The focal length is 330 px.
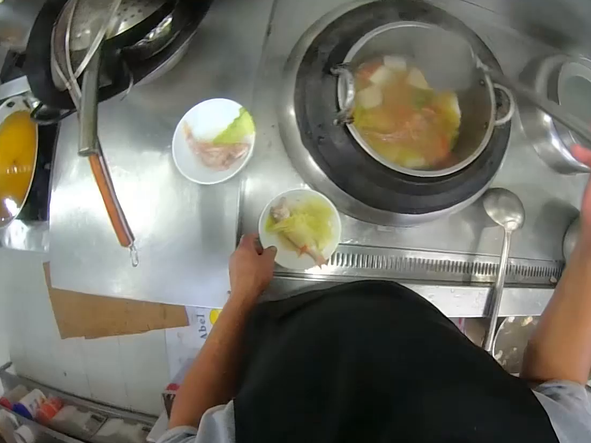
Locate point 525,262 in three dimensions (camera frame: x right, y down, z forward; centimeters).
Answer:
(64.9, 10.4, 76.9)

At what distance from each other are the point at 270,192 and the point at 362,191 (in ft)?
0.734

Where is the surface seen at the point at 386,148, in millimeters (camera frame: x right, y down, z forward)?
(193, -161, 692)

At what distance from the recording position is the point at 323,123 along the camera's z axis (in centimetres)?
60.9

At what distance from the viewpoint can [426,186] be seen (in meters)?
0.609

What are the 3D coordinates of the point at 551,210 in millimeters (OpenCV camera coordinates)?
(746, -54, 762)

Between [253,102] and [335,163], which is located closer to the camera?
[335,163]

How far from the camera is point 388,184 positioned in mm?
626

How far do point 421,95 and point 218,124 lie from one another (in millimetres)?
466

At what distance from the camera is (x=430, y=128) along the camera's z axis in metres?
0.701

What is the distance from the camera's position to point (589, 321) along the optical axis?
24.8 cm

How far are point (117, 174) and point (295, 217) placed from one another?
51.0 centimetres

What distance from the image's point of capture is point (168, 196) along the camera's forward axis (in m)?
0.718

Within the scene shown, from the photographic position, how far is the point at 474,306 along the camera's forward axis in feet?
2.277

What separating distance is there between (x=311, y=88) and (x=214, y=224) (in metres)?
0.339

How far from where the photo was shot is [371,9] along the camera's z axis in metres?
0.585

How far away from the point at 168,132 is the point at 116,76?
0.284 meters

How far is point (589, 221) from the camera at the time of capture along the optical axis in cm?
23.5

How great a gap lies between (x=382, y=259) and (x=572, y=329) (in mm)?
525
